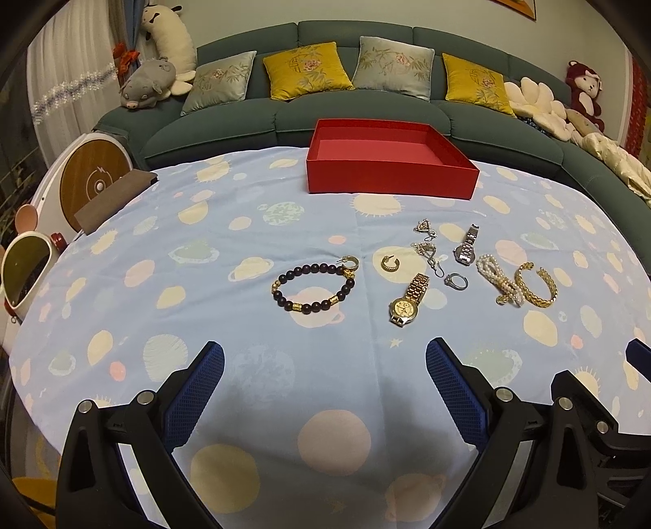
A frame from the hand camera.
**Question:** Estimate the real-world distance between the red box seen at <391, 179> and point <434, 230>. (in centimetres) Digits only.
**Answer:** 9.1

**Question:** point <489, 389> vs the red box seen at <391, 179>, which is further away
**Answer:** red box seen at <391, 179>

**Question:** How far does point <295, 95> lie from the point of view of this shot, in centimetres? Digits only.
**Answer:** 100.6

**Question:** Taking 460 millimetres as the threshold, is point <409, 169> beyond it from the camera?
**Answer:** no

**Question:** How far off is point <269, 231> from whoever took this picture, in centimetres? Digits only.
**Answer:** 28.3

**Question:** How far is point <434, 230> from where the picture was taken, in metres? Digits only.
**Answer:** 0.273

